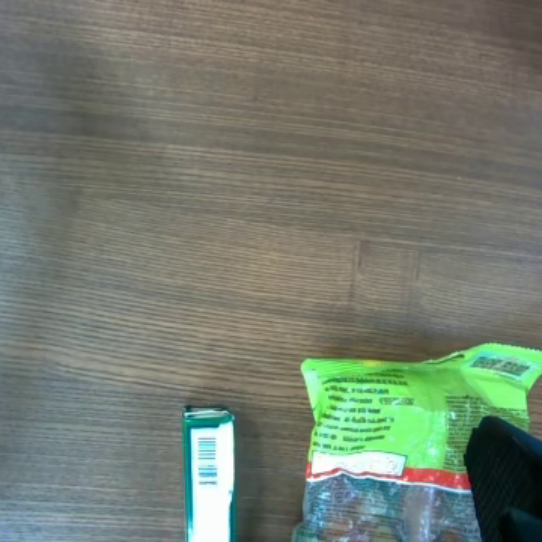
Operator: Would moving the gripper 20 cm in its pointing direction leave it still before the green snack bag at 399,411?
A. No
B. Yes
Robot: A. No
Operator: To grab the green snack bag at 399,411, do I steer left or right?
A. right
B. left
Robot: A. right
